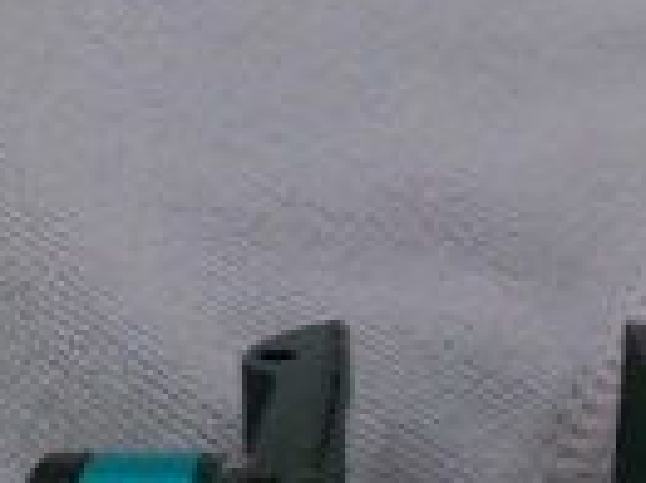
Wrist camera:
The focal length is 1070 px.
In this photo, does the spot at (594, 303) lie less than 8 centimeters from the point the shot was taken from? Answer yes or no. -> No.
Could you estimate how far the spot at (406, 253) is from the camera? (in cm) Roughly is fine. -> ~11 centimeters.
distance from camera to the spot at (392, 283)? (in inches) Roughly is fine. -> ~4 inches.
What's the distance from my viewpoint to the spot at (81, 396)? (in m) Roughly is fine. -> ~0.10 meters.
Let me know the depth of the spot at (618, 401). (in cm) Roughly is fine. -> ~10 centimeters.
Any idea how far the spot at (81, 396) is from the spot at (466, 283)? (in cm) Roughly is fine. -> ~4 centimeters.
